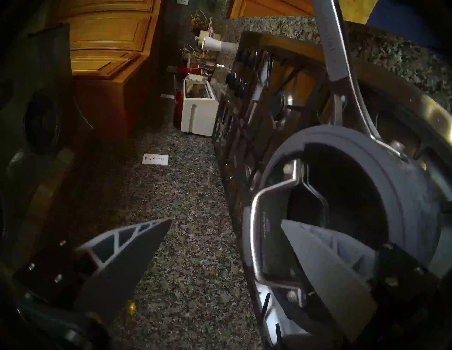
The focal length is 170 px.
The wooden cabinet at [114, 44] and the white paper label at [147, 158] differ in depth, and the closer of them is the white paper label.
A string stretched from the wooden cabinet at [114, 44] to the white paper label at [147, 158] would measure 1.042 m.
